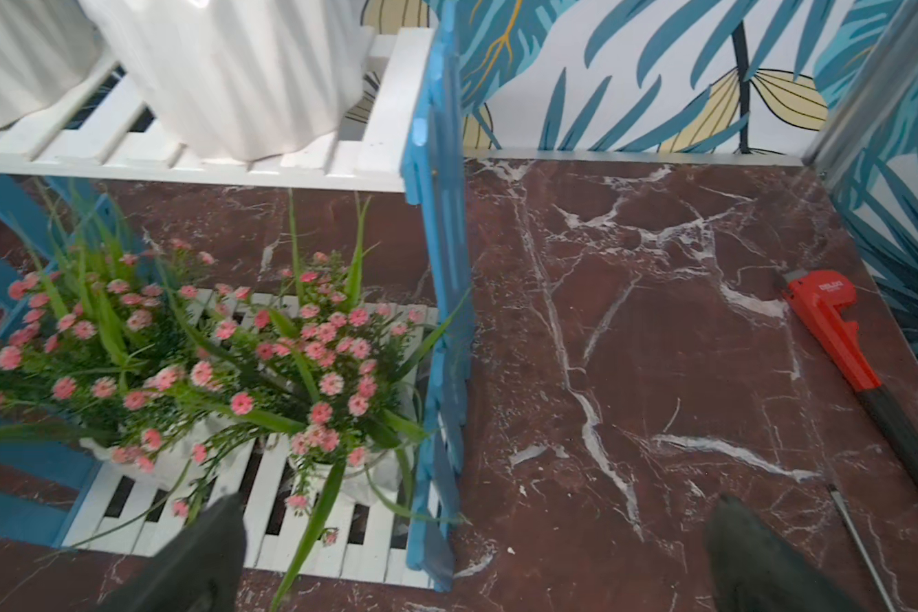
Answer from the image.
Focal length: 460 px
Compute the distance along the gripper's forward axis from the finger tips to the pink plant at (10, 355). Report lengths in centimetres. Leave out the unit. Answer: 12.2
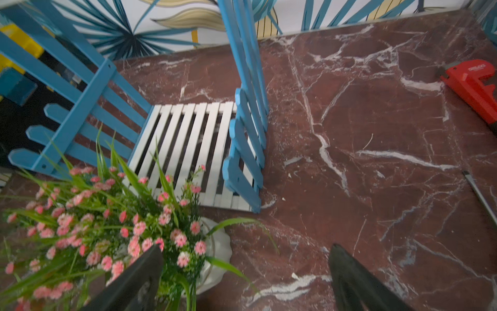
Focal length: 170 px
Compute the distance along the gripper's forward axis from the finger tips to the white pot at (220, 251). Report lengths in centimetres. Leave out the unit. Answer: 10.4
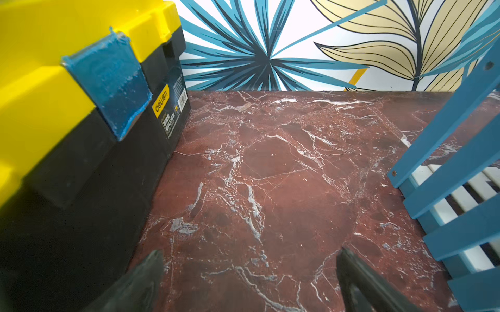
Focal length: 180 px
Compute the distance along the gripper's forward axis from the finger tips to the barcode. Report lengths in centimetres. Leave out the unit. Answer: 24.3
